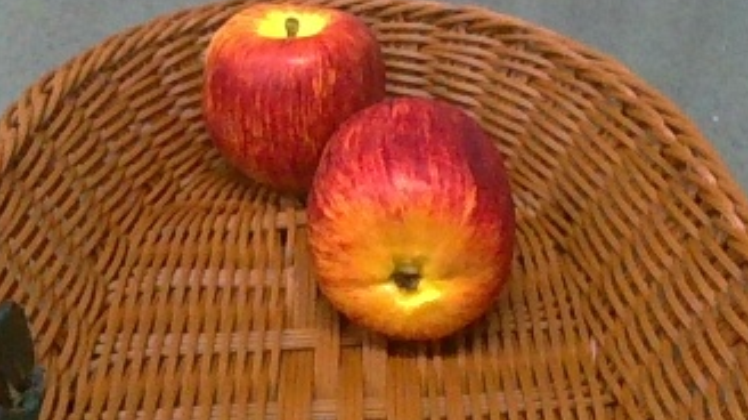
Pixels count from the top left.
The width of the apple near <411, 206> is 6 centimetres.
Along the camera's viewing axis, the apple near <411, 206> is 26 centimetres out.
